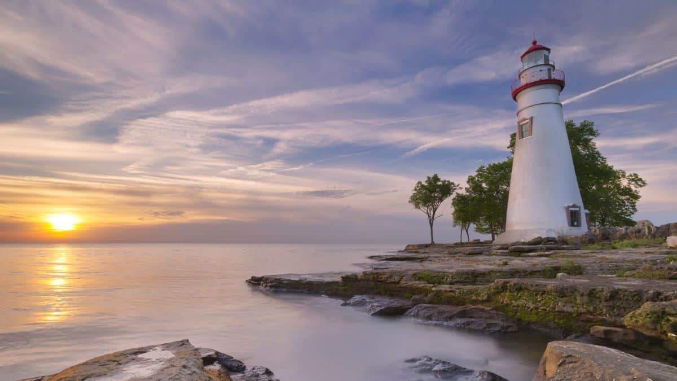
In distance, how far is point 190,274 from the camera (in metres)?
27.3

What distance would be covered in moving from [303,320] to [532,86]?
85.0 feet

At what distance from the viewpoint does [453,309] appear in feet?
29.9

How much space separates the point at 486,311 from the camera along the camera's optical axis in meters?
8.59

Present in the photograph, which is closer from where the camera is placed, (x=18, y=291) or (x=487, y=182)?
(x=18, y=291)

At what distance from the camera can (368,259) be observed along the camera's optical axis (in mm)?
44656

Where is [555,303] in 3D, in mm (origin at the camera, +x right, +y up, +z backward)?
(4587, -2380, -7367)

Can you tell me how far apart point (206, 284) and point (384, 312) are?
1413cm

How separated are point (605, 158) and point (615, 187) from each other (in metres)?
4.50

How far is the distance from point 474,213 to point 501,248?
65.3 ft

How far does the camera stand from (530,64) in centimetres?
2769

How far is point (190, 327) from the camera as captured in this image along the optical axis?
1089 cm

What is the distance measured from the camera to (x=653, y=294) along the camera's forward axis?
248 inches

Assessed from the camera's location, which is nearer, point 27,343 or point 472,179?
point 27,343

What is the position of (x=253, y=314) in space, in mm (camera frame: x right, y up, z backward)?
(-3012, -4383, -12391)

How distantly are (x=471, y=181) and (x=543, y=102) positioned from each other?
19734mm

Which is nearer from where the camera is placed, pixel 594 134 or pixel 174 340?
pixel 174 340

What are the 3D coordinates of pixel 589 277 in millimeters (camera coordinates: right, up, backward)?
(5998, -2087, -8336)

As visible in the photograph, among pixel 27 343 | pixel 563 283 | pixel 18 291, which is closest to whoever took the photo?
pixel 563 283

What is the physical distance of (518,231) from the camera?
1049 inches

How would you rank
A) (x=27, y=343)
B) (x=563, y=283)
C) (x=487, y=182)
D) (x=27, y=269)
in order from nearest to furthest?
(x=563, y=283) → (x=27, y=343) → (x=27, y=269) → (x=487, y=182)

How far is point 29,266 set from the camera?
127 feet

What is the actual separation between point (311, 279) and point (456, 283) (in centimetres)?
720
